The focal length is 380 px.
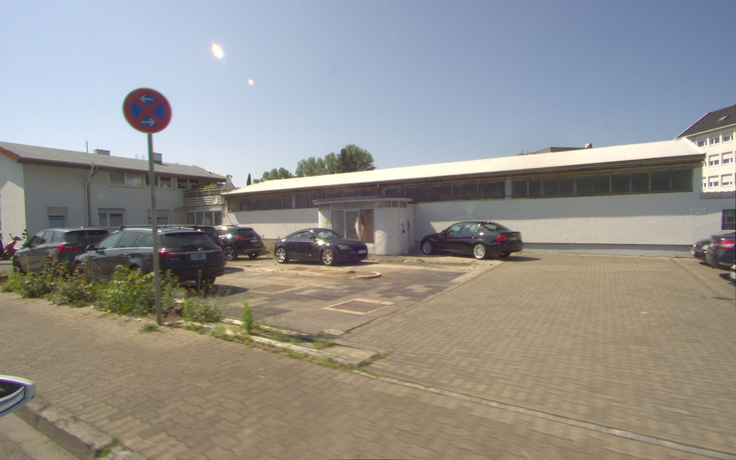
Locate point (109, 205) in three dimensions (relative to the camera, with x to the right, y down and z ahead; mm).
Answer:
(-17551, -2040, 25497)

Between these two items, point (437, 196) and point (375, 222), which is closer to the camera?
point (375, 222)

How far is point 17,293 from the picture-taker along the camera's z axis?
854 cm

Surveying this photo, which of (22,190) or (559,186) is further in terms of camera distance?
(22,190)

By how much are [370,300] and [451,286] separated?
8.37ft

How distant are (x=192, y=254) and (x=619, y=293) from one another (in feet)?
30.8

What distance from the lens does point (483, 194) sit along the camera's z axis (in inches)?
695

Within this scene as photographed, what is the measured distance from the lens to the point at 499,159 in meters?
20.8

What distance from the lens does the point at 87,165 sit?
920 inches

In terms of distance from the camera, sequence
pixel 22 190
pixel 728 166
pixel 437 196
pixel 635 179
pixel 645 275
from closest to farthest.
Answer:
pixel 645 275 → pixel 635 179 → pixel 437 196 → pixel 22 190 → pixel 728 166

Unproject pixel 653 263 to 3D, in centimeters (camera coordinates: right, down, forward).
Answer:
(982, 87, 1297)

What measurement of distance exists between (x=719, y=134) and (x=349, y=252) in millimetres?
71240

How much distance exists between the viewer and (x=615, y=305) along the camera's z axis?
6.89 metres

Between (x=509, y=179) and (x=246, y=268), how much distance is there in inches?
467

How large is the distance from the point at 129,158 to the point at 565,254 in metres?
31.8

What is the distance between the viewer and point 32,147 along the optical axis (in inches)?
984

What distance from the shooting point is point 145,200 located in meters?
27.5

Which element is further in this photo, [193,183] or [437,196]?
[193,183]

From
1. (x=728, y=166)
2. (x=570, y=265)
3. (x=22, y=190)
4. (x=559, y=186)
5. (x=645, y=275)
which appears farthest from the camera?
(x=728, y=166)

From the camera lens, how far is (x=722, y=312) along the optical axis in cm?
651

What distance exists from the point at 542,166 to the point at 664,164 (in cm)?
422

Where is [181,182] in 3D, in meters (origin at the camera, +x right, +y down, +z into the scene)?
(-16.43, -4.64, 33.12)

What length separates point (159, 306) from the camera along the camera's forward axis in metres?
5.33
